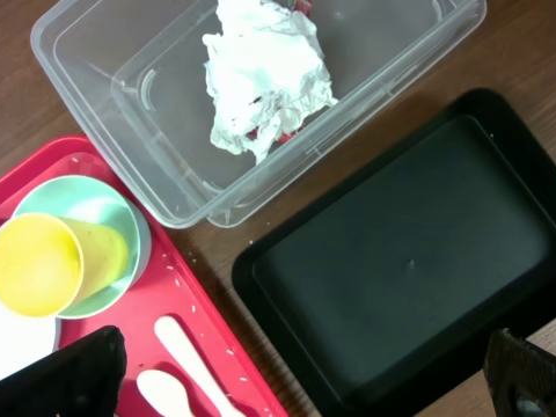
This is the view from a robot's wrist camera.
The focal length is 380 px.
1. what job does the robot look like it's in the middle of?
it looks like it's clearing up after a meal, sorting the dishes and trash into separate containers.
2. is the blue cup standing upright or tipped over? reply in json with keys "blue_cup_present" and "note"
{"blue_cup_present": false, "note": "the cup is yellow, not blue, and it's tipped over in a mint green bowl"}
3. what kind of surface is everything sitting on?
it's all on a brown wood-look surface.
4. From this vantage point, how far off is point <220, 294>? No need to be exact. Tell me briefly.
Estimated at 356 mm.
